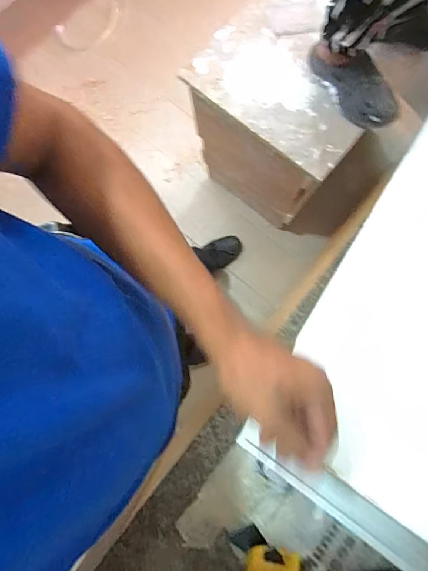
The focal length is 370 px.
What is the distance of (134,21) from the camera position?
5.109 feet

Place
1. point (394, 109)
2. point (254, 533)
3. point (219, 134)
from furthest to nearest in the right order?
point (219, 134) > point (394, 109) > point (254, 533)

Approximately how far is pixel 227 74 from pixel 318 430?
2.828 ft

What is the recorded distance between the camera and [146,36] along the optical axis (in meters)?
1.551

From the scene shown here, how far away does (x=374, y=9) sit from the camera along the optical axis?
0.587 meters

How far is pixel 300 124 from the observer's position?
33.78 inches

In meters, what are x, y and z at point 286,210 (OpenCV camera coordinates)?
(0.237, -0.252, 1.187)

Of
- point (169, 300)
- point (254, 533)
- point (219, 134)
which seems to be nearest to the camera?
point (169, 300)

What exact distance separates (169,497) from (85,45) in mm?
1752

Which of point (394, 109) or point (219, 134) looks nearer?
point (394, 109)

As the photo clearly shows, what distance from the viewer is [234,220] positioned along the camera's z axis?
139.9 centimetres

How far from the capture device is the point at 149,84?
1.525 meters

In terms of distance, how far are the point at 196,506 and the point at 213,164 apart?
3.558 ft

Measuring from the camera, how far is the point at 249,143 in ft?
3.079

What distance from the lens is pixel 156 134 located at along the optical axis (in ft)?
5.035

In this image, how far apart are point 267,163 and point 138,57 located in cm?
98.5

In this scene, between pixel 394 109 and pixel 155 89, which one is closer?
pixel 394 109

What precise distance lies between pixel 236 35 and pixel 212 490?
973 mm

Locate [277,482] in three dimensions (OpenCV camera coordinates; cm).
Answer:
(7.4, 21.9, 44.7)

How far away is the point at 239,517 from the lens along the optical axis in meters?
0.484

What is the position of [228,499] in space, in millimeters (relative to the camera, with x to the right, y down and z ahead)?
(20, 259, 493)

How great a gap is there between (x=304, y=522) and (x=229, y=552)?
0.366 feet

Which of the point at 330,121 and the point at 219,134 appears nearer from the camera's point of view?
the point at 330,121
